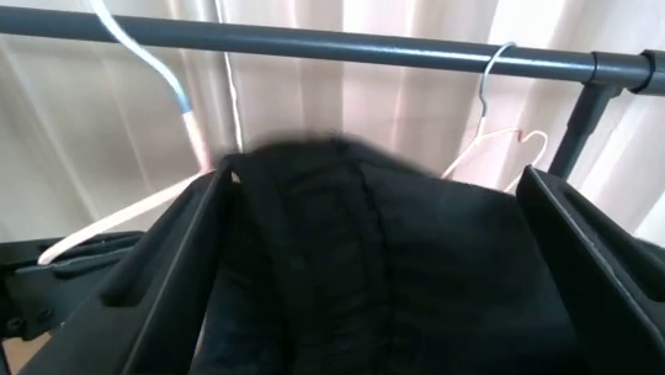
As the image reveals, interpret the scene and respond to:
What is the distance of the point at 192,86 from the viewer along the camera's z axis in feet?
2.135

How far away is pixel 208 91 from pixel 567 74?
0.523 metres

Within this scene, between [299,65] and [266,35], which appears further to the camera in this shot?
[299,65]

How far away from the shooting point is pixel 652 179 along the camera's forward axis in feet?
2.042

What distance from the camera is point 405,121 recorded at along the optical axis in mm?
664

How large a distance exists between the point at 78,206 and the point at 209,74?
0.443 m

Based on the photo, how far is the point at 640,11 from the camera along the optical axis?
1.550ft

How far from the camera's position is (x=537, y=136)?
25.24 inches

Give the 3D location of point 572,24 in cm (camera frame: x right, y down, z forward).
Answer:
(30.4, -20.7, 49.6)

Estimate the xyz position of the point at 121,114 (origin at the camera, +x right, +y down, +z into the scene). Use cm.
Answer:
(-35.9, -12.4, 68.9)

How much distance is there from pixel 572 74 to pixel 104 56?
2.078 feet

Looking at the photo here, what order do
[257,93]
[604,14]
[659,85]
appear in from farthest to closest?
[257,93] > [604,14] > [659,85]

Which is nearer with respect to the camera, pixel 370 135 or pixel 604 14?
pixel 604 14

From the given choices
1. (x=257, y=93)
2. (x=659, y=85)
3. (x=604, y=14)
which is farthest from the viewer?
(x=257, y=93)

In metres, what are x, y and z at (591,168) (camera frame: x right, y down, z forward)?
(0.423, -0.031, 0.632)

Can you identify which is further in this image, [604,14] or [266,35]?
[604,14]

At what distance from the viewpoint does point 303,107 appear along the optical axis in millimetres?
669

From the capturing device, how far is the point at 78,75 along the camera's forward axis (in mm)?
649

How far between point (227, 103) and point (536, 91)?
1.586ft

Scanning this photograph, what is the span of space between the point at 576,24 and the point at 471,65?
29.4cm

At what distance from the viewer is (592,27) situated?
19.44 inches

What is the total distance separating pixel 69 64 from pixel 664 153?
0.933m

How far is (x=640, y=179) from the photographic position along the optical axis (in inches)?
24.69
